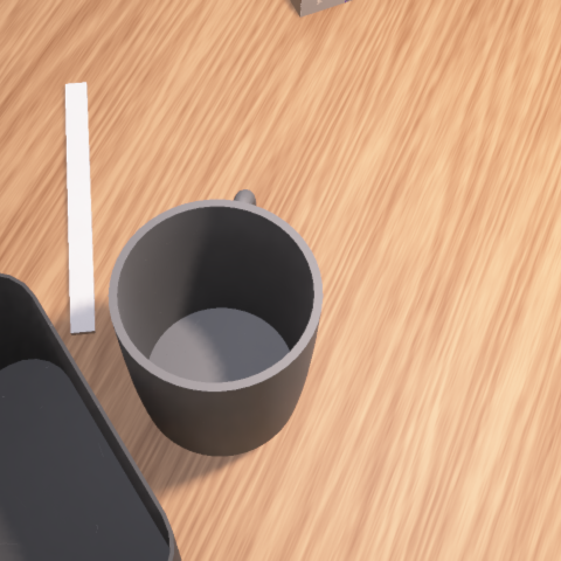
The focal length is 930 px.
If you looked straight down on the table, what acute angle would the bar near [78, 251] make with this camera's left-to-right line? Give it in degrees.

83 deg

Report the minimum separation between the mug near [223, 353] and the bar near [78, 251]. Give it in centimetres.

3cm

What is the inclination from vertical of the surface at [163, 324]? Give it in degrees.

5 deg

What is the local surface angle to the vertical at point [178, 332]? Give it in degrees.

90 deg

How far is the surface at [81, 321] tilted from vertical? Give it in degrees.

90 deg

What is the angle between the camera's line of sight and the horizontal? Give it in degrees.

63 deg

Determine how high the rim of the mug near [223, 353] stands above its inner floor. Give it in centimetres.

10cm

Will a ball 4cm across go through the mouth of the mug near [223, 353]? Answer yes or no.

Yes

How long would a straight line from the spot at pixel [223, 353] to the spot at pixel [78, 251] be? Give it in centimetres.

11cm

